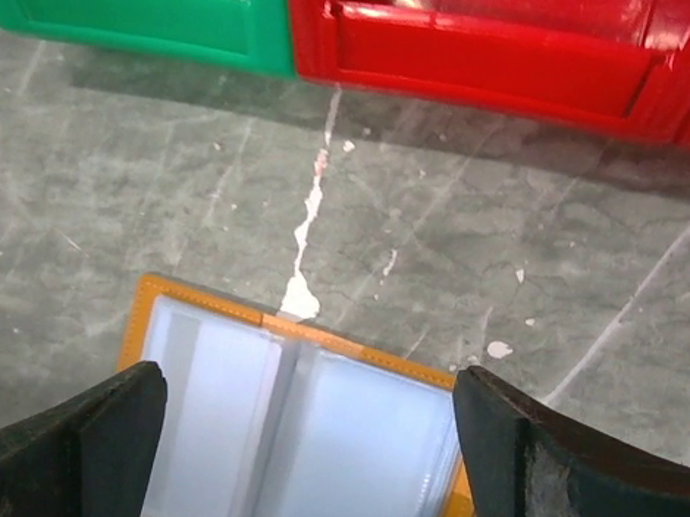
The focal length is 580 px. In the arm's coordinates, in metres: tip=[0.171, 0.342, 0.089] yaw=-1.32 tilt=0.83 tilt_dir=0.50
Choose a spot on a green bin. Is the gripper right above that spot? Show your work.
Green bin: pixel (204, 11)
Where the gripper would land: (376, 334)
Error right in the picture ≈ -0.050 m
Error up in the picture ≈ 0.109 m
Picture right, in the arm's axes = (cos(yaw), sin(yaw)) = (cos(-1.32), sin(-1.32)) = (0.248, -0.969)
Picture up, in the arm's axes = (-sin(yaw), cos(yaw)) = (0.969, 0.248)
Move = error right · picture right + error up · picture up = -0.050 · (0.248, -0.969) + 0.109 · (0.969, 0.248) = (0.093, 0.075) m
New position = tip + move = (0.171, 0.342) + (0.093, 0.075) = (0.264, 0.417) m
Length of the move = √(0.093² + 0.075²) = 0.119 m
Lined up (within 0.02 m)? 0.119 ≥ 0.02, so no
